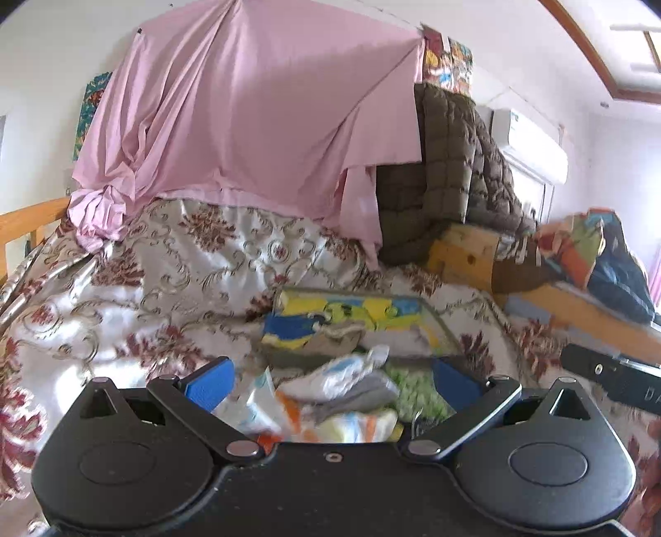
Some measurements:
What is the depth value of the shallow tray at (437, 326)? 65 cm.
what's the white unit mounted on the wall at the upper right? It's a wall-mounted air conditioner.
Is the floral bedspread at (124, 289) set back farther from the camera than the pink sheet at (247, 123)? No.
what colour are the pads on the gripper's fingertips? The fingertip pads are blue.
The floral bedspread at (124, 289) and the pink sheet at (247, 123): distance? 79 cm.
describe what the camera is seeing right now A black gripper with blue pads is in front of a bed with a patterned spread, where a tray and some crumpled packets lie, with a large cloth and a dark quilted item draped behind.
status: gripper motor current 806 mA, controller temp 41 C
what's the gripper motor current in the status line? 806 mA
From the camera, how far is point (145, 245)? 61 cm.
